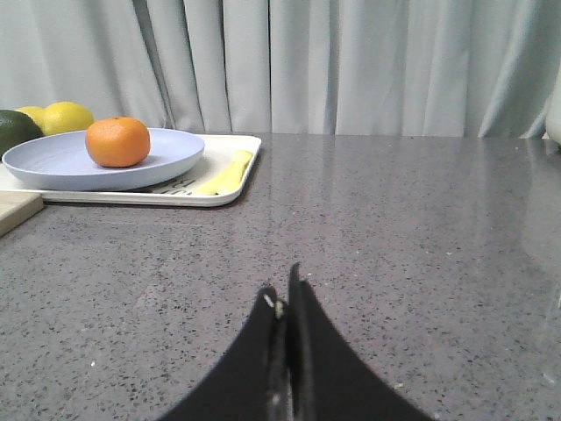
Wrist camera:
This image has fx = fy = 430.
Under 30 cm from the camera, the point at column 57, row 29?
No.

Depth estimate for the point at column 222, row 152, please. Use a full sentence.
The camera depth at the point at column 222, row 152 is 63.2 cm.

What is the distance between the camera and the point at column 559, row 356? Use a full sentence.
In camera coordinates, the point at column 559, row 356 has a depth of 24.4 cm.

